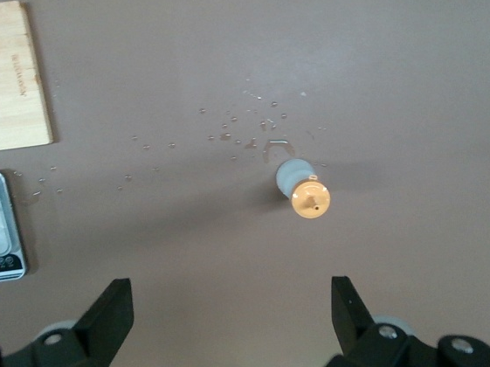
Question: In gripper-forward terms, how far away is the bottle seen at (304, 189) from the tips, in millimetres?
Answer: Looks like 299 mm.

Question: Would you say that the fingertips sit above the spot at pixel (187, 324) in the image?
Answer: Yes.

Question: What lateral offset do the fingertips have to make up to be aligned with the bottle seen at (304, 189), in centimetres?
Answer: Around 8.1 cm to the right.

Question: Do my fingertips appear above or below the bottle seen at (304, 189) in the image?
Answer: In the image, the fingertips are below the bottle seen at (304, 189).

